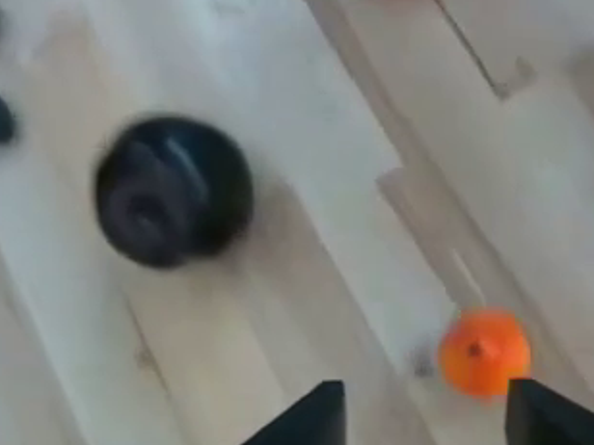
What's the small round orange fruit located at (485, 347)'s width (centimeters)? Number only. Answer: 3.1
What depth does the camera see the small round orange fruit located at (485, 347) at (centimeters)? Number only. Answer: 21.5
